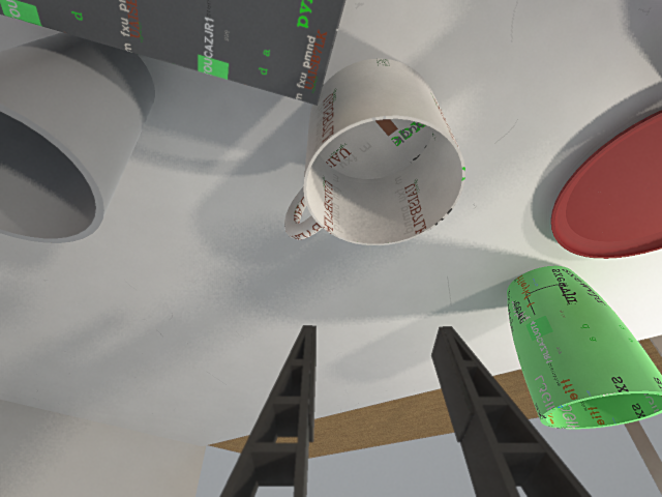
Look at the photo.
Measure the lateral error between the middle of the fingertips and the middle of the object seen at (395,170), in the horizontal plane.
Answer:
0.018 metres
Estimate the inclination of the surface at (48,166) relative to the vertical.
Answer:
7°
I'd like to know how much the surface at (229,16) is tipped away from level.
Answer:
0°
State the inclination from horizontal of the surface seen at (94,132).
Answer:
84°
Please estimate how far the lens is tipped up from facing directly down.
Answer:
48°
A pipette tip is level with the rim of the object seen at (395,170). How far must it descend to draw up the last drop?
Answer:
0.062 metres
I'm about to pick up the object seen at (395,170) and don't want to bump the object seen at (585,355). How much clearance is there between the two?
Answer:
0.165 metres
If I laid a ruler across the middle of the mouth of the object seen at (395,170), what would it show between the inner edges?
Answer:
0.077 metres
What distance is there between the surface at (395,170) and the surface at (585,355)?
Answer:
0.194 metres
